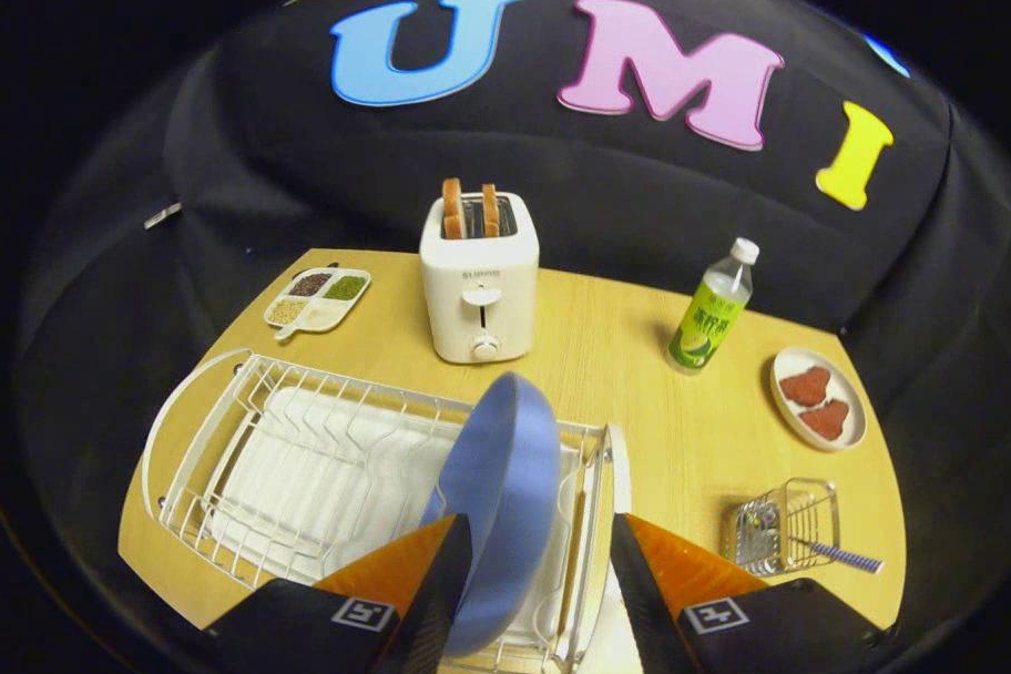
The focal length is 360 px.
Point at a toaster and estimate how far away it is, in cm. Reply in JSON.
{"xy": [480, 268], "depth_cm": 33.3}
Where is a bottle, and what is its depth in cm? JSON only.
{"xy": [726, 285], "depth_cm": 36.8}
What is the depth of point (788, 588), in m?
0.064
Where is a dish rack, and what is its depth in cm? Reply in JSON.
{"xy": [317, 451], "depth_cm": 31.9}
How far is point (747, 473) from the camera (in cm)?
38.8
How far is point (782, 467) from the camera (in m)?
0.394
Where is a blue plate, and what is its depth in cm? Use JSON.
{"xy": [520, 468], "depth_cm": 12.8}
